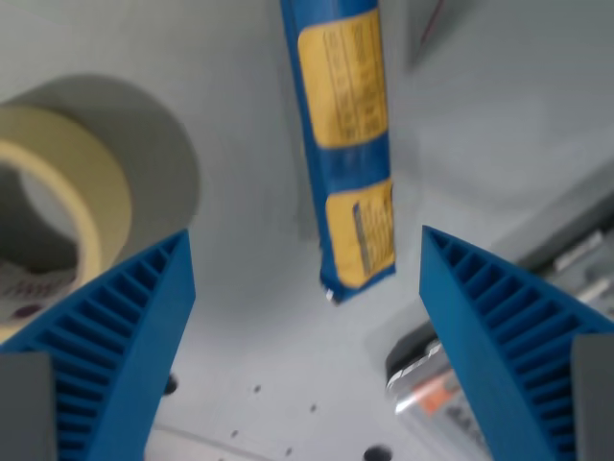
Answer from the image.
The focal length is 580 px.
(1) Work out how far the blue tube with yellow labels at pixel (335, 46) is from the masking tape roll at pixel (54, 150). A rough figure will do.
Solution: About 12cm
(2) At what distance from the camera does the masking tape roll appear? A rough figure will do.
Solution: About 24cm
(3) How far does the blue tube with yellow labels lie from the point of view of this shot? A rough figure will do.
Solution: About 23cm
